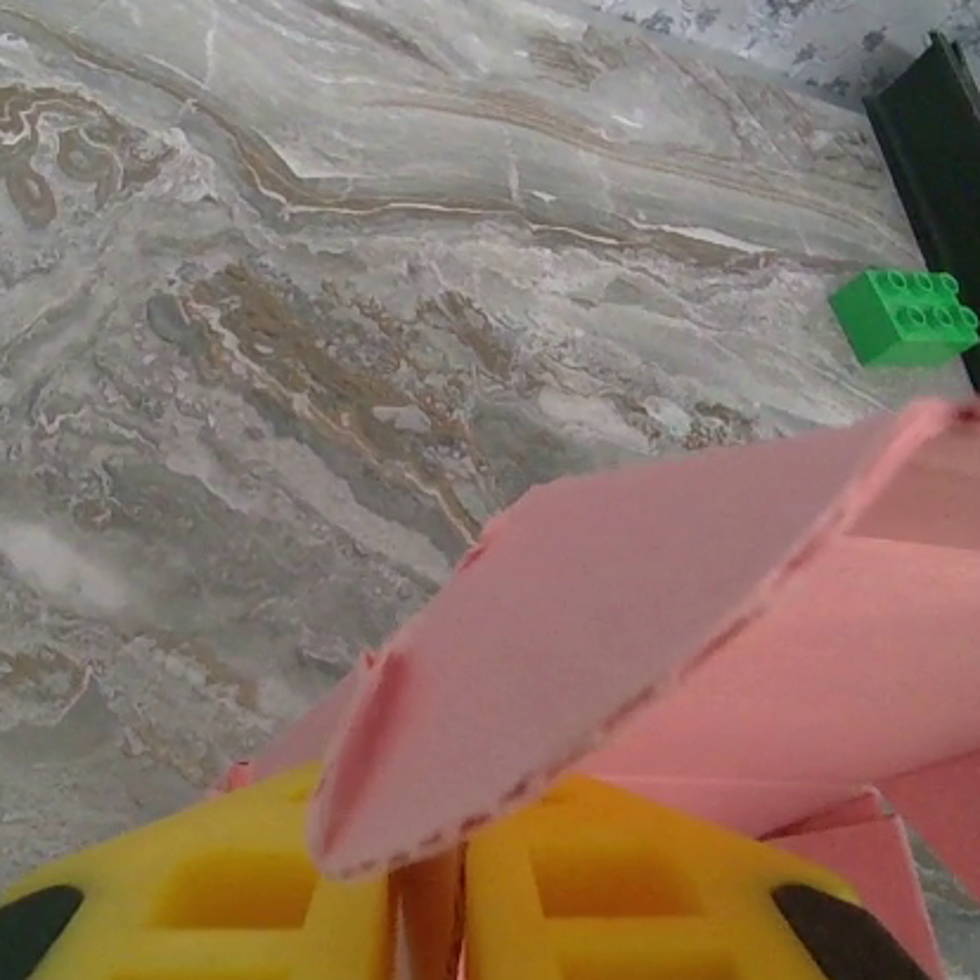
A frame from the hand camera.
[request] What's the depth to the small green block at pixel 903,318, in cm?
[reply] around 33.8 centimetres
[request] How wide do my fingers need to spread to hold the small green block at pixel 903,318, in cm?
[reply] around 3.5 centimetres
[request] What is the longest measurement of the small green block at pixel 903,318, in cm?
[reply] around 5.5 centimetres
